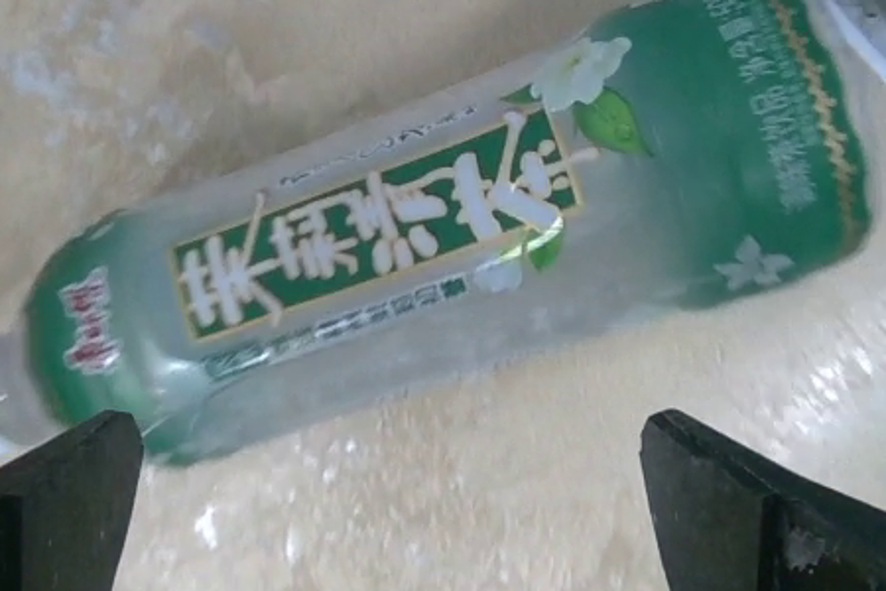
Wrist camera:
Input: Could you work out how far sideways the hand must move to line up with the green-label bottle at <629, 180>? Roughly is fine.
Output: 2 inches right
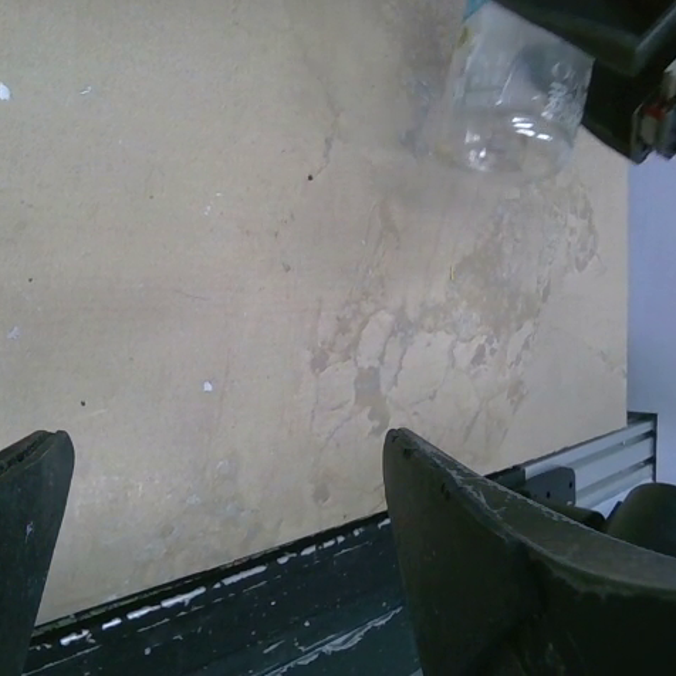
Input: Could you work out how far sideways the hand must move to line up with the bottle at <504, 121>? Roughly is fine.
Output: 5 inches right
